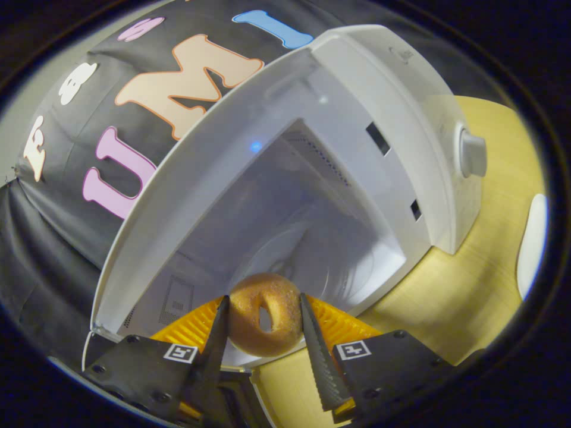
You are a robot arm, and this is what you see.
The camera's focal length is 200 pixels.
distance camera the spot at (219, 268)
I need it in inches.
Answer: About 12.4 inches.
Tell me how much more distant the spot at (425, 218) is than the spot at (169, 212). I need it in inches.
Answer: About 2.4 inches.
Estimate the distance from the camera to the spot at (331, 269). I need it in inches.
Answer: About 8.5 inches.
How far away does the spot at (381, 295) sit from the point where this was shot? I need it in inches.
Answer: About 6.8 inches.
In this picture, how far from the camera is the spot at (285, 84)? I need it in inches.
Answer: About 2.7 inches.
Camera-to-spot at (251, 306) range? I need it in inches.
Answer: About 4.6 inches.
